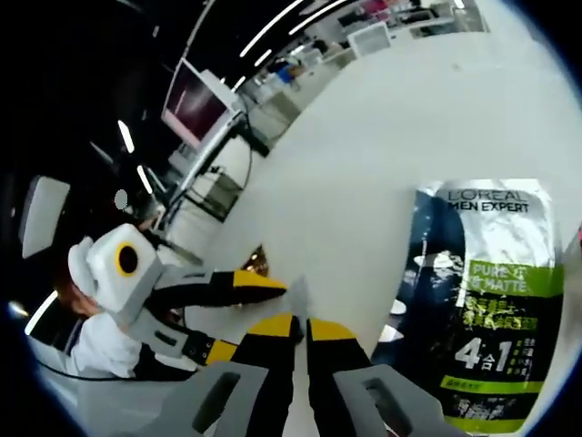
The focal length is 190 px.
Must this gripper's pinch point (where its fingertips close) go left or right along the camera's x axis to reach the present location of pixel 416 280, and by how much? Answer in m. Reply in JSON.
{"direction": "right", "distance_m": 0.056}

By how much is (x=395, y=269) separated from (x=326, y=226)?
82mm

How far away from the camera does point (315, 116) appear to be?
409mm

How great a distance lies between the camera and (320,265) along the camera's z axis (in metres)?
0.158

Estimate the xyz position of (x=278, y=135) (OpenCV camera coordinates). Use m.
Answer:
(-0.440, -1.694, 3.233)

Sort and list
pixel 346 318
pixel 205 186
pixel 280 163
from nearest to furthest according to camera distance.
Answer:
pixel 346 318
pixel 280 163
pixel 205 186

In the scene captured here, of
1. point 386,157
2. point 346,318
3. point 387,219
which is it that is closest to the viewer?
point 346,318

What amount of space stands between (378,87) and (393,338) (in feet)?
1.333

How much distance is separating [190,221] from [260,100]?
96.25 inches

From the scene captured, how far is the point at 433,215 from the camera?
0.109 meters

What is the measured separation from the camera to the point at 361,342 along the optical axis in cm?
10.0

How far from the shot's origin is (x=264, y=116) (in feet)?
9.832

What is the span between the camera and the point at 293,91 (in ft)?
7.186

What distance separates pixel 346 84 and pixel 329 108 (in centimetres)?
17.0

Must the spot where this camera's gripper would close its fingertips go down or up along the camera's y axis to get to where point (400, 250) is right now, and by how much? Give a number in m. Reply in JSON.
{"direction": "up", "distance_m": 0.040}

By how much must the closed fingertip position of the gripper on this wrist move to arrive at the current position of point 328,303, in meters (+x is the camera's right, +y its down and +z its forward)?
(0.008, 0.000, 0.004)

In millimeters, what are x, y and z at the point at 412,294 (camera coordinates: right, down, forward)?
(63, 39, 94)

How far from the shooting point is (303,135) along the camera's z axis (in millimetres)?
373

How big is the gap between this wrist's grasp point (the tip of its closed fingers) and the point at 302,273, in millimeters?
43

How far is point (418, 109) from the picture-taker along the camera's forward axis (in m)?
0.178

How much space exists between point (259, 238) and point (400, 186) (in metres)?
0.182

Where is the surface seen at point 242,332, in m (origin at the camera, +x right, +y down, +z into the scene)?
(-0.063, 0.109, 0.173)

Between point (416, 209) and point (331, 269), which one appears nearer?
point (416, 209)

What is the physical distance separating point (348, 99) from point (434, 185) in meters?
0.324

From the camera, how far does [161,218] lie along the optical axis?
0.989 m

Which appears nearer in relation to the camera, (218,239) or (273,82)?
(218,239)

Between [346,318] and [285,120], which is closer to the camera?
[346,318]
